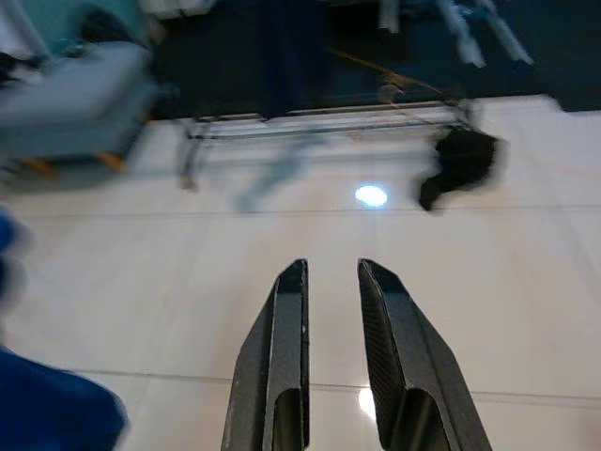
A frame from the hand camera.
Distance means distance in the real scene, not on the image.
spatial distance the spot at (399,328) to the spot at (544,295):
98.1 cm
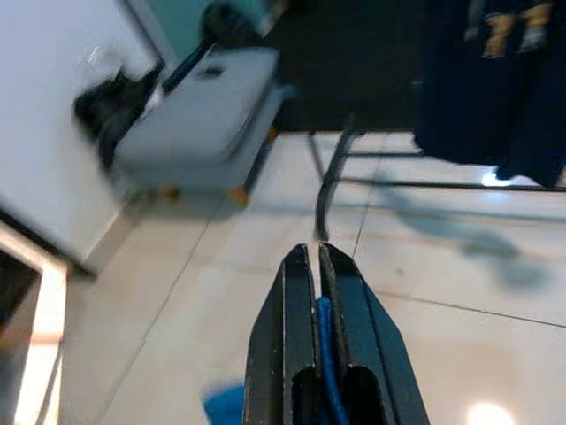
spatial distance the spot at (313,325) to the spot at (27,225):
123.3 cm
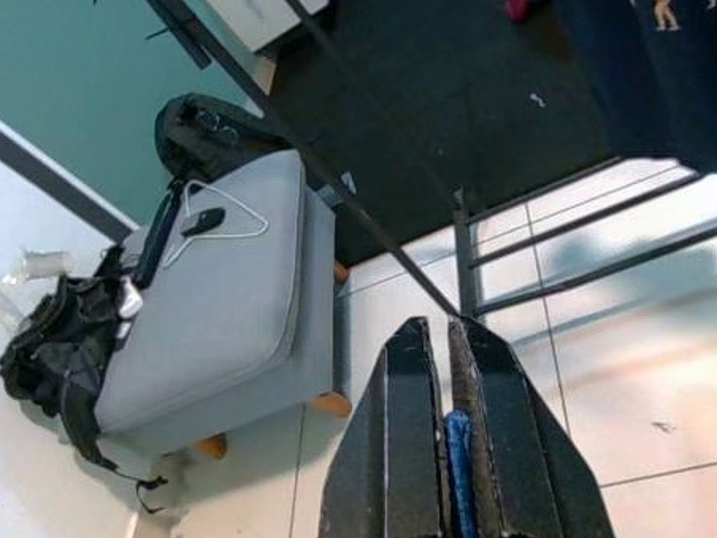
spatial distance the spot at (300,505) to the spot at (13,284):
64.8 cm
